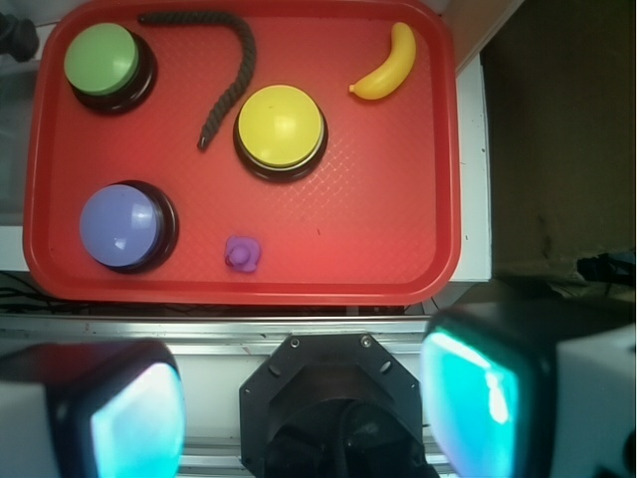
Operator: Please tell me the depth of the surface at column 198, row 244 as seen from the camera. (Unit: inches) Format: JSON
Robot: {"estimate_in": 12.2}
Operator: Is it more than 8 inches from the camera to the surface at column 140, row 186? Format: JSON
Robot: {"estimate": true}
Operator: Can you tell how far the red tray at column 444, row 149 is from the camera, in inches? Format: JSON
Robot: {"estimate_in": 12.6}
Operator: What's the range from the camera to the surface at column 262, row 328, in inches? Format: JSON
Robot: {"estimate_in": 11.7}
Operator: the depth at the banana at column 388, row 67, in inches? Format: JSON
Robot: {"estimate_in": 12.3}
Operator: Depth to the yellow button at column 281, row 126, please. (Unit: inches) Format: JSON
Robot: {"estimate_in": 11.1}
Operator: Tell me the distance between the camera and the surface at column 219, row 421. (Unit: inches) Format: JSON
Robot: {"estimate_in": 11.8}
Operator: Which is farther out, the surface at column 500, row 20 or the surface at column 16, row 64? Format: JSON
Robot: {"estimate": "surface at column 16, row 64"}
